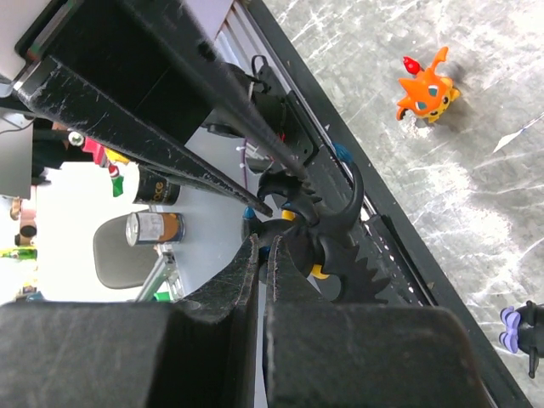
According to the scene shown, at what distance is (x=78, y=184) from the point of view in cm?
214.4

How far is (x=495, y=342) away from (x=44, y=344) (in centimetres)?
35.2

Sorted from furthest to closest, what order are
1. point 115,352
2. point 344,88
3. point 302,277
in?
point 344,88 > point 302,277 > point 115,352

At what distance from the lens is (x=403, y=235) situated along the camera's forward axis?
1.195ft

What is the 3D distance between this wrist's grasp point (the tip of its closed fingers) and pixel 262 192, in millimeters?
45

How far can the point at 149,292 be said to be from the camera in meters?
0.878

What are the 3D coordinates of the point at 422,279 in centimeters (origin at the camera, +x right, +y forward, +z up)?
(15.0, 34.6, -8.0)

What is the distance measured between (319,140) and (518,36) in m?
0.238

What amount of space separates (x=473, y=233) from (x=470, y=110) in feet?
0.379

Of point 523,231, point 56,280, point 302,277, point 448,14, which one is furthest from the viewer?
point 56,280

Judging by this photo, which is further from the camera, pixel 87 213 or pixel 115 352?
pixel 87 213

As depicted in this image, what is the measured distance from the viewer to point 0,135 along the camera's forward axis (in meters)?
0.842

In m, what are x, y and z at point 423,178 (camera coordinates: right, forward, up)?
(0.151, 0.346, 0.025)

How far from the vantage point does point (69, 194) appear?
213.3 centimetres

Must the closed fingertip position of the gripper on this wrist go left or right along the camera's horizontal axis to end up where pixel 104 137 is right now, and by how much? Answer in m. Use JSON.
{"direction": "left", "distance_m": 0.071}

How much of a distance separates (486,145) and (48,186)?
252.0 cm

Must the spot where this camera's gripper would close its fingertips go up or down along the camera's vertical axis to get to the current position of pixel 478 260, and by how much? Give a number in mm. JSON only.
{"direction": "down", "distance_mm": 35}

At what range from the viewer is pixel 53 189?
2153mm

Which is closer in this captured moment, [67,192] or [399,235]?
[399,235]

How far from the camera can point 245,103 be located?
0.167 metres

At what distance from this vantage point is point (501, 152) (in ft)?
0.958

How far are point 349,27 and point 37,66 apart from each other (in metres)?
0.393

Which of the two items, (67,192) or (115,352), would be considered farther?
(67,192)

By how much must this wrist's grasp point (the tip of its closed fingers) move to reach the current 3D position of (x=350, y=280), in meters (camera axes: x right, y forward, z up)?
(0.039, 0.006, -0.018)

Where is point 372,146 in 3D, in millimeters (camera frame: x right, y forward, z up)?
(112, 396, 66)

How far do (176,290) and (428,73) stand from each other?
70.8cm

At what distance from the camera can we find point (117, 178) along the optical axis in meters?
0.903
